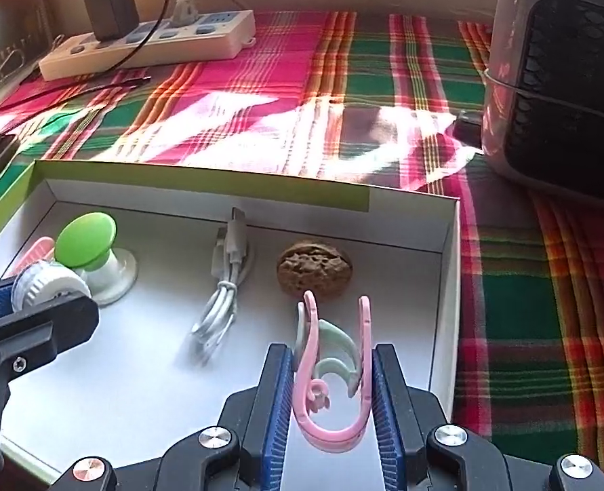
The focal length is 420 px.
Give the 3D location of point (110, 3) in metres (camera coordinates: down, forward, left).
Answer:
(-0.247, 0.342, 0.199)

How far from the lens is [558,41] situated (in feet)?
0.47

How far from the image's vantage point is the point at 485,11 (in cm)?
39.0

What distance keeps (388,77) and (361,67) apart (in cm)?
2.8

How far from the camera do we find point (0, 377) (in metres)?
0.09

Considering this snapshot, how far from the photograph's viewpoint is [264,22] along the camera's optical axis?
41.2cm

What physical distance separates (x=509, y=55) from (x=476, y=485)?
0.18 meters

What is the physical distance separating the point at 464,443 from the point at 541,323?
112mm

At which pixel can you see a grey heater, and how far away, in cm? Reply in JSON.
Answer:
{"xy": [594, 89], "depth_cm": 14.7}

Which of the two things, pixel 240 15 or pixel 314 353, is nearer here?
pixel 314 353

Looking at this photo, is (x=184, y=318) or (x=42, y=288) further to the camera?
(x=184, y=318)

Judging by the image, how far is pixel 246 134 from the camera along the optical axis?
0.861ft

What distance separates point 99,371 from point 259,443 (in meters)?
0.12

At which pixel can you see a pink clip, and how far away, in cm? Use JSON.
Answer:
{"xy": [333, 441], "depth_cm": 10.6}

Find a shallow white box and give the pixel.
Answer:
[449, 272]

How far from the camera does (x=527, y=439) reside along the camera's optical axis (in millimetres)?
127

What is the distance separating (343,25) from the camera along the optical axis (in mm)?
392

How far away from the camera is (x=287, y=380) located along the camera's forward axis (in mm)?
105

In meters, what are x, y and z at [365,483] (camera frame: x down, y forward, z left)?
(0.082, 0.125, -0.021)

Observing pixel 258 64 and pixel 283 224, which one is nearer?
pixel 283 224
